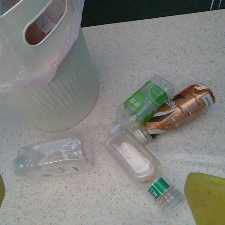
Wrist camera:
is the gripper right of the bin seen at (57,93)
Yes.
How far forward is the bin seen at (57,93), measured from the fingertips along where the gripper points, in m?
About 0.246 m.
